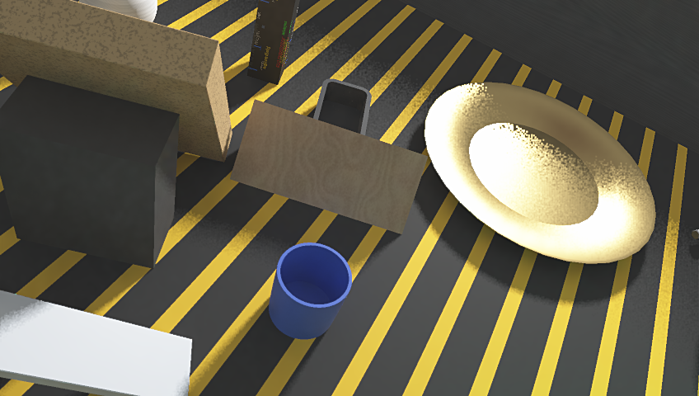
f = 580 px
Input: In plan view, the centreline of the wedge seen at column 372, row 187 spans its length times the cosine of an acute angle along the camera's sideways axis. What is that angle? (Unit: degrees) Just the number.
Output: 11
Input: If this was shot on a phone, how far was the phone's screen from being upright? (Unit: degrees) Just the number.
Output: 46
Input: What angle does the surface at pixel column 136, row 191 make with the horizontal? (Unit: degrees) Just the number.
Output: 90
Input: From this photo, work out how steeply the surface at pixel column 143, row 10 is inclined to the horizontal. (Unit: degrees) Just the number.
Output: 76
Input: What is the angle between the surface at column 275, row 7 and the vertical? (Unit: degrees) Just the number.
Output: 0
